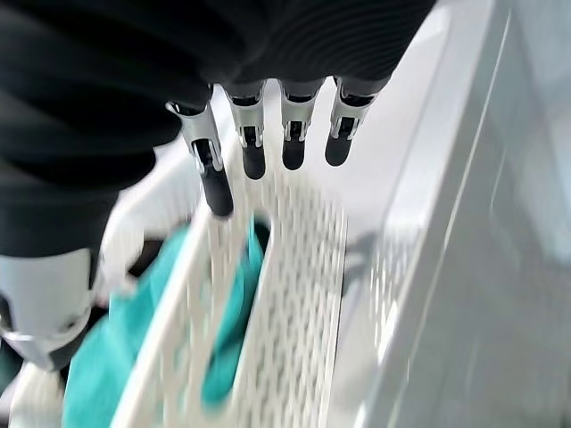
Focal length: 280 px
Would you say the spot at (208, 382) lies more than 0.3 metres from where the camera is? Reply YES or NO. NO.
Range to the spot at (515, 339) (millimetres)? 249
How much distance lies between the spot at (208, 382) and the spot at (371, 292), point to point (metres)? 0.126
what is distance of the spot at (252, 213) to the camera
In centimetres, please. 16.5
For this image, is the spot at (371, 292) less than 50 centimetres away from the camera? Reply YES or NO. YES.
